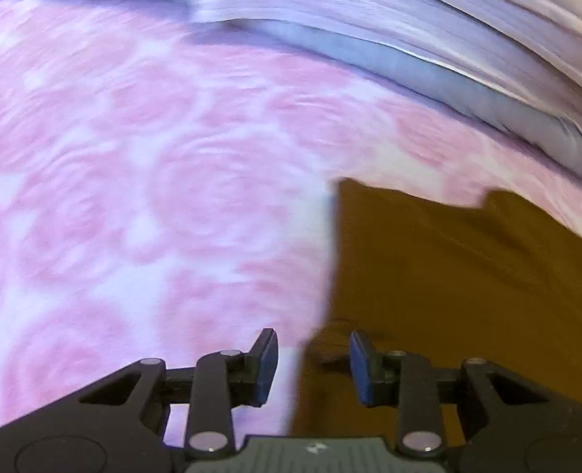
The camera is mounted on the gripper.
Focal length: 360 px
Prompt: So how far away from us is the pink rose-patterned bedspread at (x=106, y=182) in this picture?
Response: Its depth is about 25.7 cm.

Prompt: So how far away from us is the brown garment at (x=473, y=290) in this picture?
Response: Its depth is about 26.2 cm.

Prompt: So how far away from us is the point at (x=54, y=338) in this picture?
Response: Its depth is about 17.8 cm.

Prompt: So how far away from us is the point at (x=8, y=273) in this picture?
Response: Its depth is about 19.2 cm.

